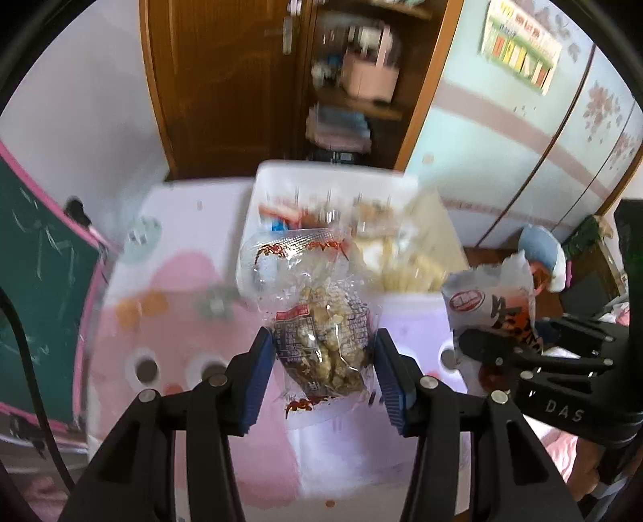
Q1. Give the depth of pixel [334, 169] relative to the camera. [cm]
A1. 40.4 centimeters

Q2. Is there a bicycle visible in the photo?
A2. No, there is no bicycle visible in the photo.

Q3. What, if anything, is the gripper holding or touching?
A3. The gripper is holding a clear plastic package with brownish contents between its jaws.

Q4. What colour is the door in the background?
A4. Brown

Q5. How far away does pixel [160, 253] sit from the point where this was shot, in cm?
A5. 37.7 centimeters

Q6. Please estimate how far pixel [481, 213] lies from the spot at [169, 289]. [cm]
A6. 141.0 centimeters

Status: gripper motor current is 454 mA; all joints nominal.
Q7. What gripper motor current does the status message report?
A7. 454 mA

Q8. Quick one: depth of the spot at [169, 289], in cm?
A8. 34.6 centimeters

